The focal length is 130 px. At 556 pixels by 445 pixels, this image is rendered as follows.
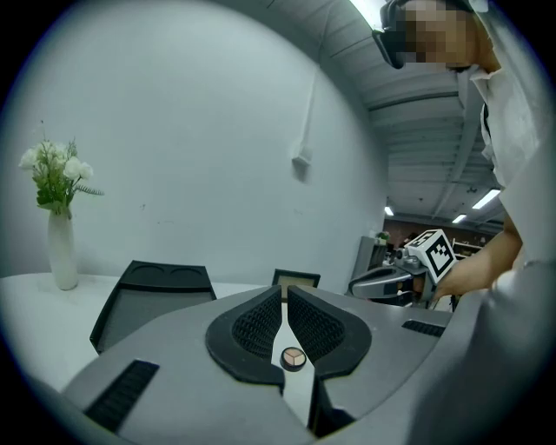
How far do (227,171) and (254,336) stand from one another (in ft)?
1.483

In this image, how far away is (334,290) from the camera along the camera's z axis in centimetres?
99.6

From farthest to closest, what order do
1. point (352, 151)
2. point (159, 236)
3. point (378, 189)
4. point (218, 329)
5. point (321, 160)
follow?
point (378, 189), point (352, 151), point (321, 160), point (159, 236), point (218, 329)

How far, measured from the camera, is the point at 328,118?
68.5cm

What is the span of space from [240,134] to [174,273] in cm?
48.2

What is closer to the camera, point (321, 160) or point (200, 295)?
point (200, 295)

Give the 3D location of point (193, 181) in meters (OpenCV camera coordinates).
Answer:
(-0.266, -0.126, 0.352)

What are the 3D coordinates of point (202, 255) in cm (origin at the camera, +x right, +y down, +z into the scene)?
(-25.6, 11.0, 39.5)

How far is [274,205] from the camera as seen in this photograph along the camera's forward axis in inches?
21.27

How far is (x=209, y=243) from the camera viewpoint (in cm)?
40.6

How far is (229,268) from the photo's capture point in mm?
455

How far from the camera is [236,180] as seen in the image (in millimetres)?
434

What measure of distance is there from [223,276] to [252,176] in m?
0.388

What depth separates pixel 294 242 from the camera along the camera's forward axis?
0.633 metres

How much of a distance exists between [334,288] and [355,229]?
0.533 m

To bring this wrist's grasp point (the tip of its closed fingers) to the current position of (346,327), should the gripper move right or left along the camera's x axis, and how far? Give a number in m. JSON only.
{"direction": "right", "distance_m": 0.021}

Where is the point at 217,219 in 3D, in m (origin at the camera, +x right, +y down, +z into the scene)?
(-0.208, -0.009, 0.414)

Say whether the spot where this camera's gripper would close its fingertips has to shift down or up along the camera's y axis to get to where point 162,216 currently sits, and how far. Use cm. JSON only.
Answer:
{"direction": "up", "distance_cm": 6.9}

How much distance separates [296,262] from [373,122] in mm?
1815

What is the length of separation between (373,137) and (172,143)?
1.865 m

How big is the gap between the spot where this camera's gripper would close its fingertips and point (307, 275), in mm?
322

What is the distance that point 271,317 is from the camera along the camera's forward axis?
0.271 ft

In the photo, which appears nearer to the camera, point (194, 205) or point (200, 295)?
point (200, 295)

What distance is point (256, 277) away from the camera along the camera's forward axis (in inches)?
20.86

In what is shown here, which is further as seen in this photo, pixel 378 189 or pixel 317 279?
pixel 378 189

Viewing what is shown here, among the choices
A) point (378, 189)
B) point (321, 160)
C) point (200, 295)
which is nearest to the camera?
point (200, 295)

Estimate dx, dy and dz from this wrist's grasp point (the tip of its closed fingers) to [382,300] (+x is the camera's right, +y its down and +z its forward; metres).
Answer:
(0.159, 0.074, 0.054)
